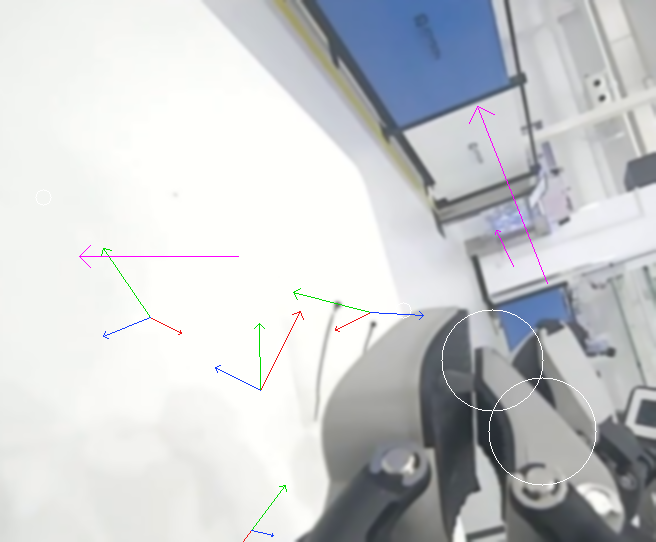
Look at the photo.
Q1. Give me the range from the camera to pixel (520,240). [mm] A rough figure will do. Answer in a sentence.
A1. Relative to the camera, pixel (520,240) sits at a depth of 3375mm.

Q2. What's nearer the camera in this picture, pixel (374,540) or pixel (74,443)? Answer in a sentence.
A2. Between pixel (374,540) and pixel (74,443), the one closer to the camera is pixel (374,540).

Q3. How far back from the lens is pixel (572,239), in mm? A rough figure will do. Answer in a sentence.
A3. The distance from the camera to pixel (572,239) comes out to 3146mm.

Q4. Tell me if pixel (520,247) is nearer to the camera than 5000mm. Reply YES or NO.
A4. YES

